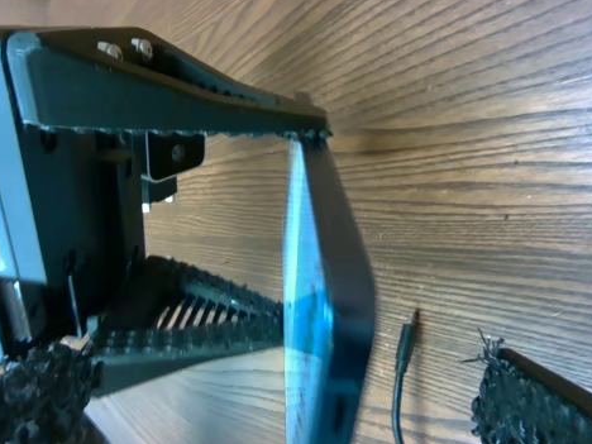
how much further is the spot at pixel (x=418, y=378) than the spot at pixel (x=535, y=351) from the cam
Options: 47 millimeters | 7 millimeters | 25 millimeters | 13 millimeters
47 millimeters
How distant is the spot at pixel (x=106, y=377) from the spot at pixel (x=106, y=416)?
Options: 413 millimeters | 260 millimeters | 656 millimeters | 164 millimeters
656 millimeters
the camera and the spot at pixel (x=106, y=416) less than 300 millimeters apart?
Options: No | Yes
No
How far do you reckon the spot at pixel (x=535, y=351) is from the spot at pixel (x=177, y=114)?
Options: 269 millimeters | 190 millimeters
190 millimeters
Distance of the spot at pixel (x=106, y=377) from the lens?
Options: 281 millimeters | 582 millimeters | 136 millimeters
136 millimeters
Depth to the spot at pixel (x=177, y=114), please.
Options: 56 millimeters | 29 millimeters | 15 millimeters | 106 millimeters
106 millimeters
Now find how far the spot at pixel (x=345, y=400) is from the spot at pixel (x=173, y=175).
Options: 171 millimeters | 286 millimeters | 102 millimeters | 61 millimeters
171 millimeters
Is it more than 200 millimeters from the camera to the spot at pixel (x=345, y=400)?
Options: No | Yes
No
